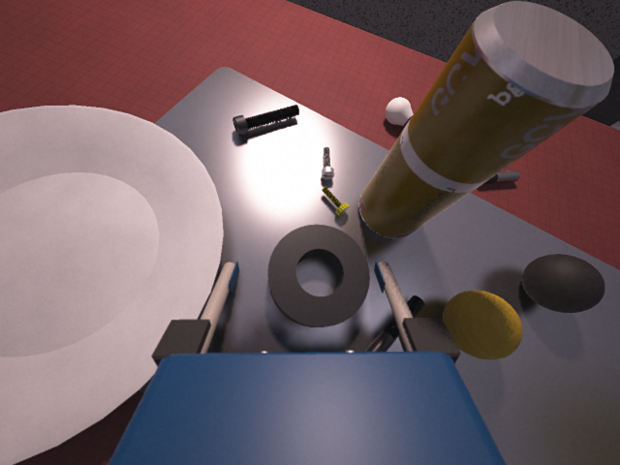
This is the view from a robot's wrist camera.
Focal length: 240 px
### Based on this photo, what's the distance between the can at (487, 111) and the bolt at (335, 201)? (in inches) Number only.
4.6

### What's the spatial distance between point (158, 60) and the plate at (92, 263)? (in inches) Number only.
7.9

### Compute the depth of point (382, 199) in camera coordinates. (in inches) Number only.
6.5

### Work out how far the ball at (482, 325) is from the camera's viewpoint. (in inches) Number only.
5.6

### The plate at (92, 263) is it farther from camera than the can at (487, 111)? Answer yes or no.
yes

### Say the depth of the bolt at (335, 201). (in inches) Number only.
7.7

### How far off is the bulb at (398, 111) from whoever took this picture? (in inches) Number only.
9.0

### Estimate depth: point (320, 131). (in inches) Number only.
9.1

